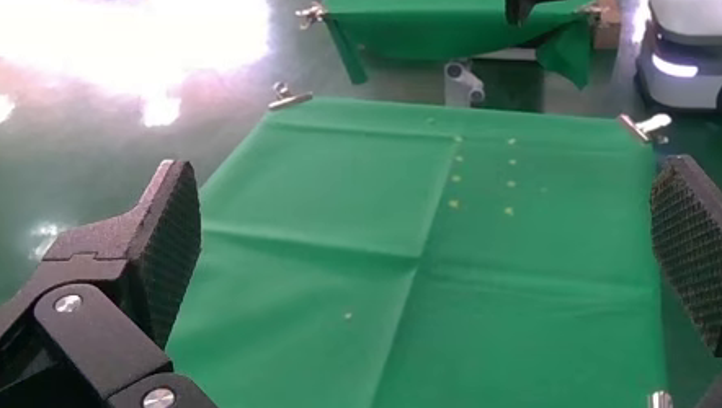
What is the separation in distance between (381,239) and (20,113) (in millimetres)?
2022

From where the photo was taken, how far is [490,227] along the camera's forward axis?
85.2 cm

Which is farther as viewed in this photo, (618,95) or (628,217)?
(618,95)

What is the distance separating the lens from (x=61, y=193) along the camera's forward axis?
2067mm

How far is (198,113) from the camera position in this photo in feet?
7.879

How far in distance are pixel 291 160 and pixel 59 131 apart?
164.0 centimetres

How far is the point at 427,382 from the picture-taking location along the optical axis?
0.687 m

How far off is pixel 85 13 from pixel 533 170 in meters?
2.739

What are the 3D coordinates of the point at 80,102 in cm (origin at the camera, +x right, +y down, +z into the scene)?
(-97.8, -35.9, 248.1)

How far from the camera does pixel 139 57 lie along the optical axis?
274.8 centimetres

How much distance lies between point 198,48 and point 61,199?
39.33 inches

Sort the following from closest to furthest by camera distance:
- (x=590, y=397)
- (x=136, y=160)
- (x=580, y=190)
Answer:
(x=590, y=397), (x=580, y=190), (x=136, y=160)

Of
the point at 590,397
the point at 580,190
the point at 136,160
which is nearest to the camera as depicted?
the point at 590,397

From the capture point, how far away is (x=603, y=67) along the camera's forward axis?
2.349 metres

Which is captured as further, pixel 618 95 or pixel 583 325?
pixel 618 95

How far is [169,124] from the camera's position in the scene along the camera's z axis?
234.3 cm

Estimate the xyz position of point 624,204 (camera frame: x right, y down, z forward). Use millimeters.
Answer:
(324, 1, 867)

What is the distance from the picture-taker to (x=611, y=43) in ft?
8.065

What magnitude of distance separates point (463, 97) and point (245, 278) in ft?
2.415

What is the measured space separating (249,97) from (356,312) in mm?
1823

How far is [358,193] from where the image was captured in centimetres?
91.6

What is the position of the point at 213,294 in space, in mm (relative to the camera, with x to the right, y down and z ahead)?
(-159, 97, 782)
